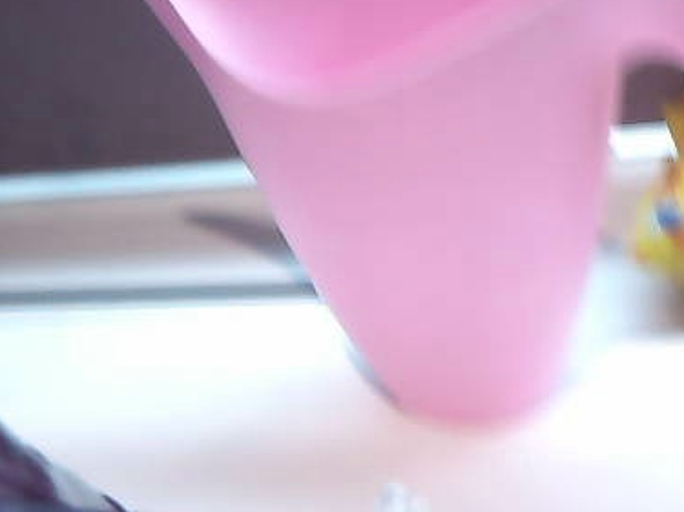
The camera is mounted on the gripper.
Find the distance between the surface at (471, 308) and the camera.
30.7 centimetres
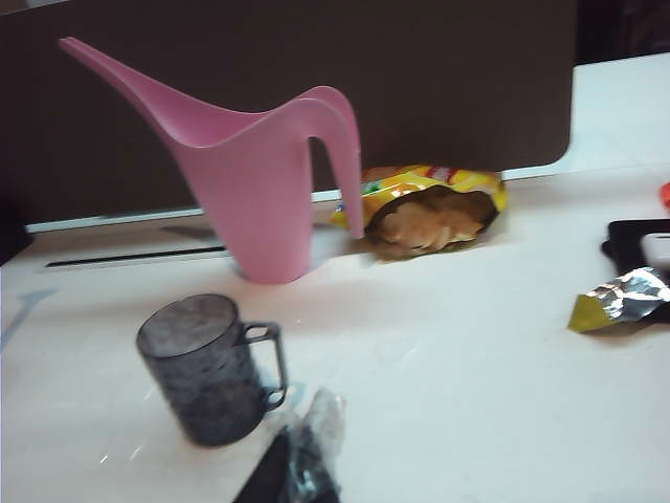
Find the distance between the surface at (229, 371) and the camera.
35.4 centimetres
